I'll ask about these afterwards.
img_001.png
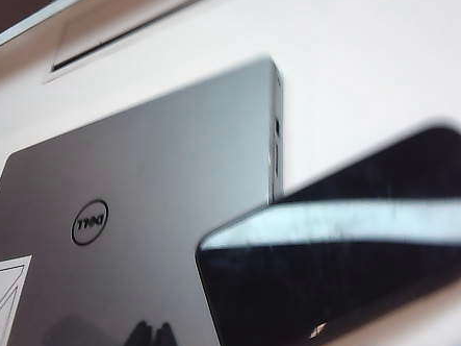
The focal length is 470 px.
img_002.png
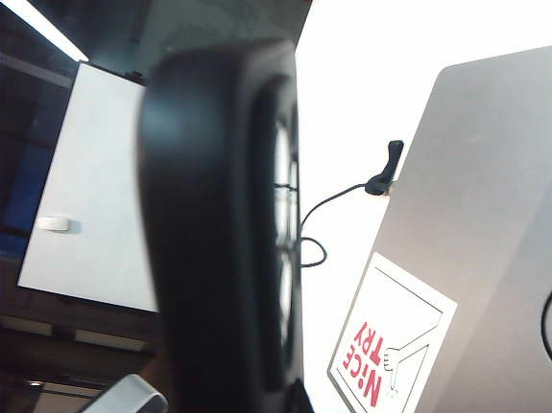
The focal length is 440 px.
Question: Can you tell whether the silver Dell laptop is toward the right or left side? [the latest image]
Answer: right

